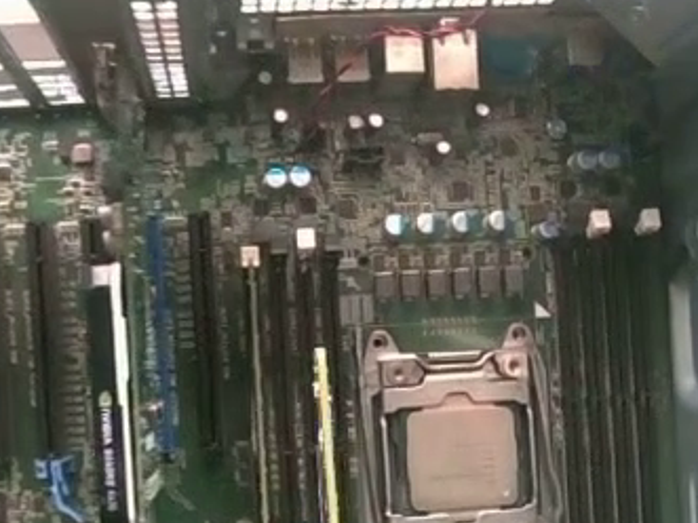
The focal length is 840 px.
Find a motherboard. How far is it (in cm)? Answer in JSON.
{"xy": [251, 353], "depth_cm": 32.5}
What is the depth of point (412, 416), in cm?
32.4
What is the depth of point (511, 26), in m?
0.312
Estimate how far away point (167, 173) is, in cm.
32.6
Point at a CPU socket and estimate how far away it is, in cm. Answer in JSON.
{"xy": [450, 424], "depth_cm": 32.5}
